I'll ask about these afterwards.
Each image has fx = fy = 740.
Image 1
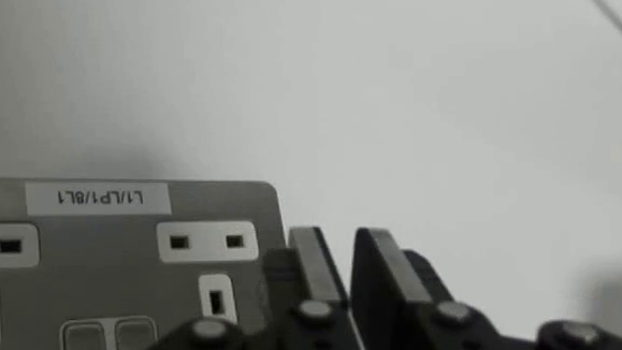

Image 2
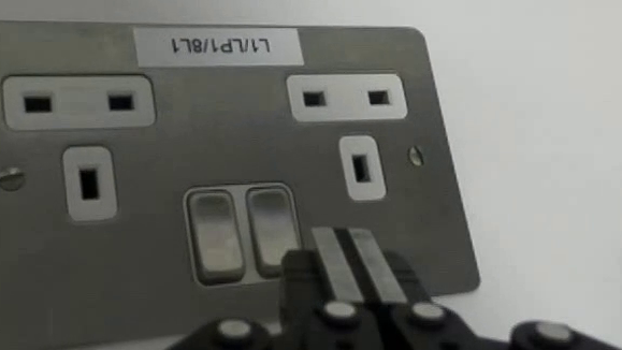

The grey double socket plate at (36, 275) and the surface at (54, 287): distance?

5mm.

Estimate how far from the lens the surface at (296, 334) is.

127mm.

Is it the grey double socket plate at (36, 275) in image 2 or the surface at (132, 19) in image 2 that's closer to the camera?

The grey double socket plate at (36, 275) in image 2.

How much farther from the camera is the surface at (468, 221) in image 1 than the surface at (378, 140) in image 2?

108mm.

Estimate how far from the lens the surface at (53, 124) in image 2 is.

182mm.

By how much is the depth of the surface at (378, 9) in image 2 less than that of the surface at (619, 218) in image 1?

149mm.

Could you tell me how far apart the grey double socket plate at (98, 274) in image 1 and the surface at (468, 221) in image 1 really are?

169mm.

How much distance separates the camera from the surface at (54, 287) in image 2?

171mm.

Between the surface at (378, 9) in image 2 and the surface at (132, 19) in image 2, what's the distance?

81mm.

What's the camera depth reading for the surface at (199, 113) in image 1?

278mm.

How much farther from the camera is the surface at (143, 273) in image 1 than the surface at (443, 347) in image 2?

118mm.

